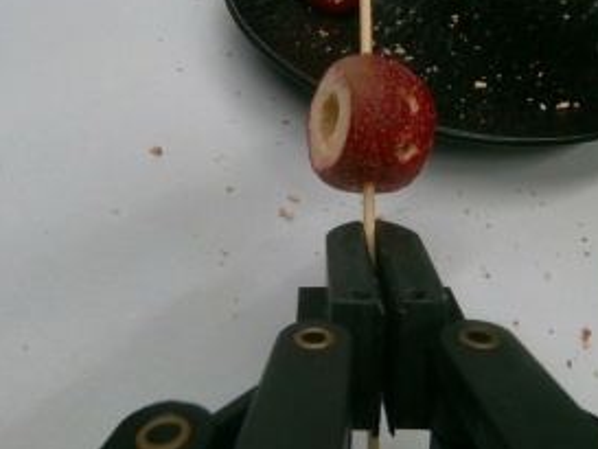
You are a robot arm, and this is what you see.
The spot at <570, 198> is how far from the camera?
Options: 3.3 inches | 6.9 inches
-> 6.9 inches
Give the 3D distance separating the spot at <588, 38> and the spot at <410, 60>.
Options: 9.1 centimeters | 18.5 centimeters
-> 9.1 centimeters
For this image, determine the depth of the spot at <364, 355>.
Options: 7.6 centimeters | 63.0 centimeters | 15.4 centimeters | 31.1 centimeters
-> 7.6 centimeters
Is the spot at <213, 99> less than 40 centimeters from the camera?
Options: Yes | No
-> Yes
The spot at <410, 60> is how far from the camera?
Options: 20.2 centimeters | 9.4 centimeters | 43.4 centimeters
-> 20.2 centimeters
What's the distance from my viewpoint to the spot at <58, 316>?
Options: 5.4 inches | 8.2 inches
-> 5.4 inches
